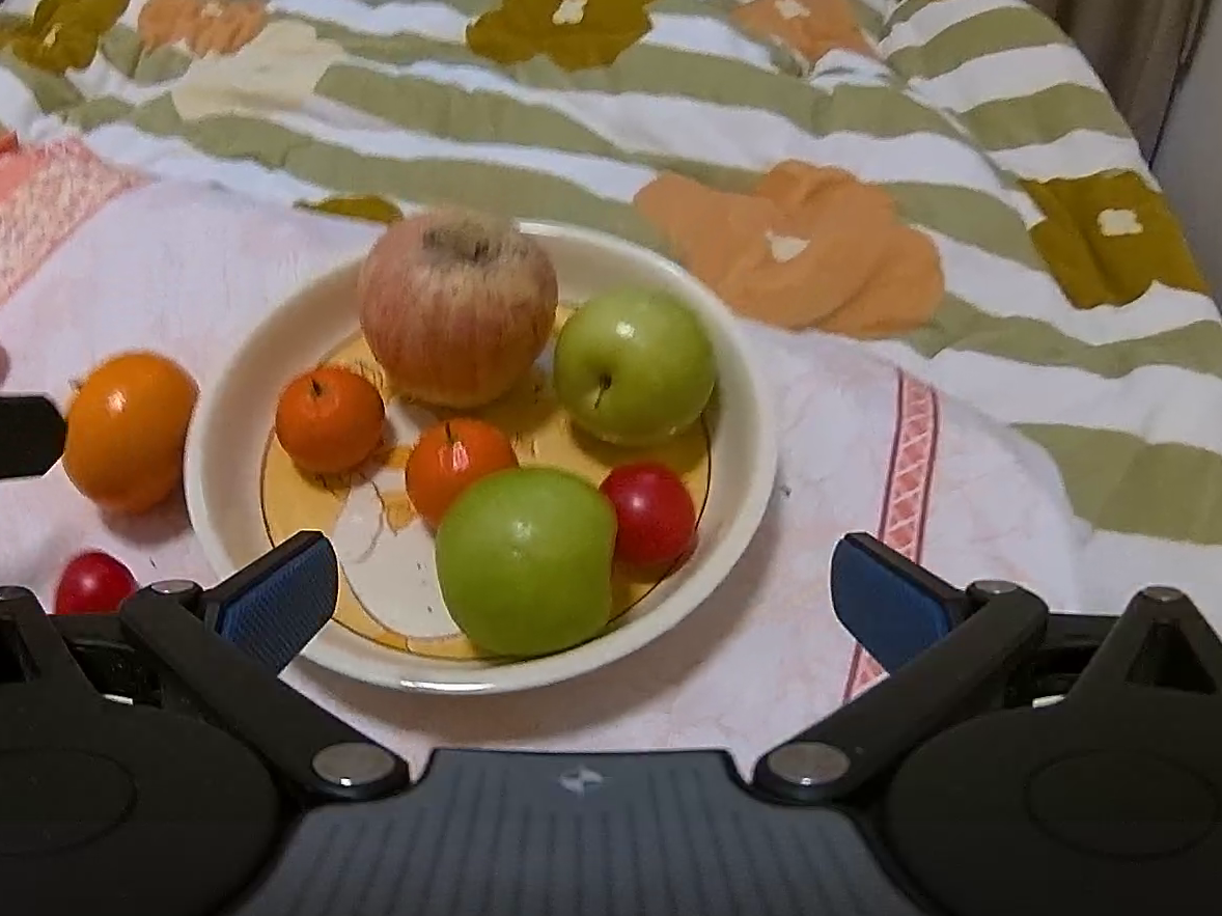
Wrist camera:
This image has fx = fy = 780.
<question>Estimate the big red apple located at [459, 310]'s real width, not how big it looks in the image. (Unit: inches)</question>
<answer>I'd put it at 2.7 in.</answer>
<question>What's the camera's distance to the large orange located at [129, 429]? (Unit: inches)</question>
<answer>Its depth is about 9.1 in.</answer>
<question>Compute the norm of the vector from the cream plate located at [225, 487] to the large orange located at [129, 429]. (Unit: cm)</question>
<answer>Close to 3.9 cm.</answer>
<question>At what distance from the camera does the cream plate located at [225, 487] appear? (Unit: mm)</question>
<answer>Close to 242 mm.</answer>
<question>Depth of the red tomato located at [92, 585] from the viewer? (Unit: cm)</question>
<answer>The red tomato located at [92, 585] sits about 21.1 cm away.</answer>
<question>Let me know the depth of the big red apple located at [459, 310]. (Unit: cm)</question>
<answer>About 24.5 cm.</answer>
